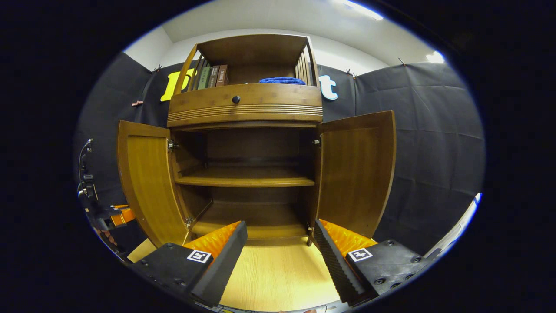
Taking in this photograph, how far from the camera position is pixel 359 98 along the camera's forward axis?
1094 mm

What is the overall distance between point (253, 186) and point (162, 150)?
0.362 m

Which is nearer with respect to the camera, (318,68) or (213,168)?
(213,168)

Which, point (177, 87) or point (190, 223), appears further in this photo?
point (190, 223)

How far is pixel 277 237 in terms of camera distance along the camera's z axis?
1.758ft

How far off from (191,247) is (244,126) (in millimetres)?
405

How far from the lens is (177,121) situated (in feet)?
1.212

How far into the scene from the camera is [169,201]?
37.0 centimetres

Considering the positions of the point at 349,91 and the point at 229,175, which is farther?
the point at 349,91

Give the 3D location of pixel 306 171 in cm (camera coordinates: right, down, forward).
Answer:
(12.3, 5.7, 61.1)

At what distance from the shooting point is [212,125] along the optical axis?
403 mm

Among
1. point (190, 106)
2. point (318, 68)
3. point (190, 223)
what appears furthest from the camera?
point (318, 68)

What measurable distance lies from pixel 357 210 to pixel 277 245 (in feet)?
1.609

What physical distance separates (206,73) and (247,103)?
45.9 centimetres

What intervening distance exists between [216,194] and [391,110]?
1.476 metres

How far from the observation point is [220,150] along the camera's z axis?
78.4cm

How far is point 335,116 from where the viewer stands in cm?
109.1

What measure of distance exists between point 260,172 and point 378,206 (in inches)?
20.08

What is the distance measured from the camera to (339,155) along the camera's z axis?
1.154 feet

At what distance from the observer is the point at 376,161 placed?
222 mm

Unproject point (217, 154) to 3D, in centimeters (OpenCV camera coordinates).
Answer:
(-37.5, -3.4, 78.8)

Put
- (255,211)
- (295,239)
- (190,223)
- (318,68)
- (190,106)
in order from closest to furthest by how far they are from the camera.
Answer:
(190,106) < (190,223) < (295,239) < (255,211) < (318,68)

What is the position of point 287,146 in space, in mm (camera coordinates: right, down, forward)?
(47, -88, 817)
